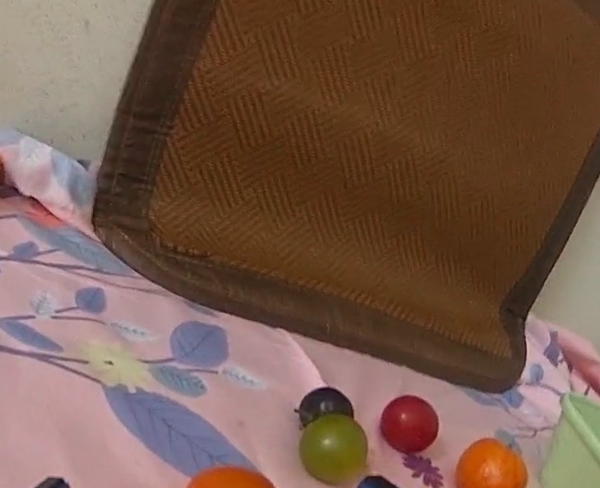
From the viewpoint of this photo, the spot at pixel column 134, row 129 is 362 mm away.
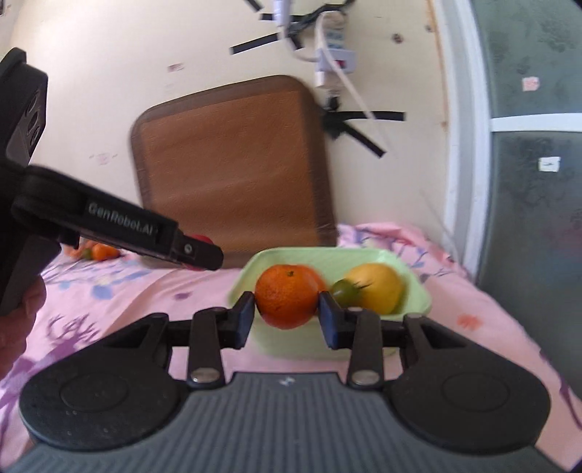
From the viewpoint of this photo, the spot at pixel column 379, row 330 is 81 mm away.
